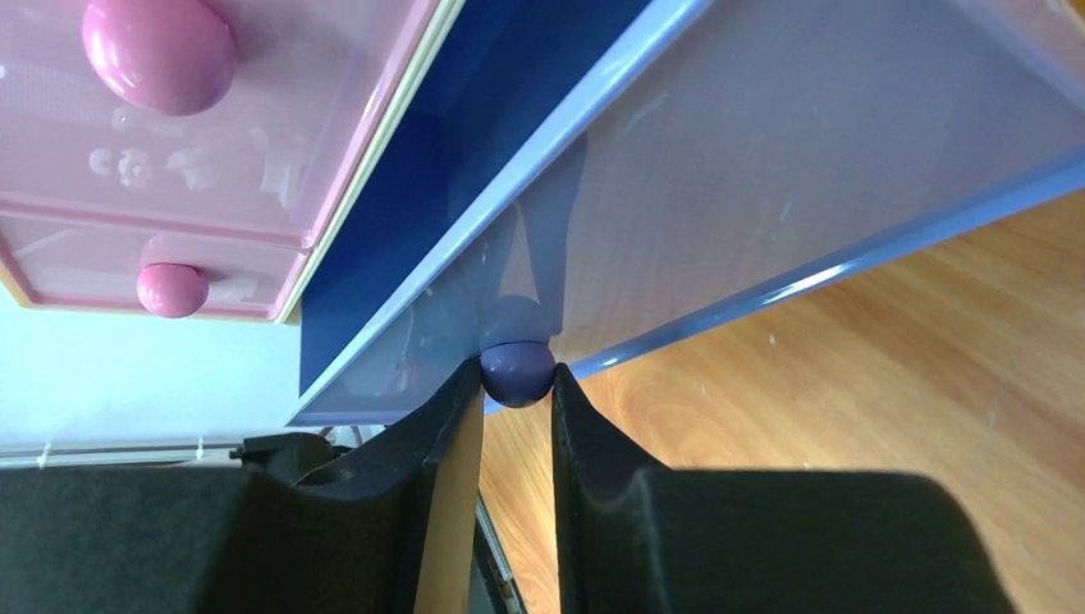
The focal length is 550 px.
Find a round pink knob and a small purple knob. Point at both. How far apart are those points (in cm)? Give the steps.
Round pink knob: pixel (174, 287), depth ≈ 16.3 cm
Small purple knob: pixel (517, 363), depth ≈ 13.1 cm
Difference in the image plane ≈ 10.5 cm
Depth difference = 16.3 − 13.1 = 3.2 cm
Total distance = √(difference in the image plane² + depth difference²) = √(10.5² + 3.2²) = 11.0 cm
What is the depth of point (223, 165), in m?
0.131
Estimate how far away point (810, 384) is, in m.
0.197
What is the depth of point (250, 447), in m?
0.417
